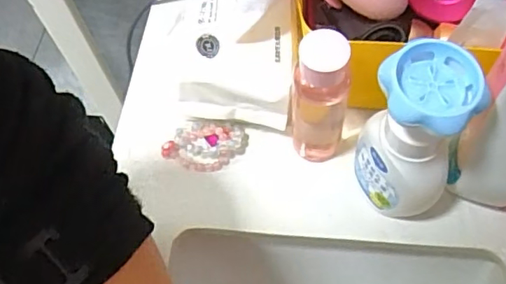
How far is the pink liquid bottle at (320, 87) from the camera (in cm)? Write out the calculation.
Edges: (325, 28), (315, 162)
Physical size ≈ 11.4 cm
Apparent size = √((325 - 315)² + (162 - 28)²) = 134 px
Focal length ≈ 540 px
Distance = focal length · physical size / apparent size = 540 · 11.4 / 134 = 45.9 cm
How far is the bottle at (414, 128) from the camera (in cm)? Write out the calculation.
Edges: (455, 44), (373, 207)
Physical size ≈ 14.4 cm
Apparent size = √((455 - 373)² + (207 - 44)²) = 182 px
Distance = focal length · physical size / apparent size = 540 · 14.4 / 182 = 42.7 cm
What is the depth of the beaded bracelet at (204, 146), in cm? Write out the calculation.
Edges: (162, 145), (245, 152)
Physical size ≈ 8.0 cm
Apparent size = √((245 - 162)² + (152 - 145)²) = 83 px
Distance = focal length · physical size / apparent size = 540 · 8.0 / 83 = 52.0 cm
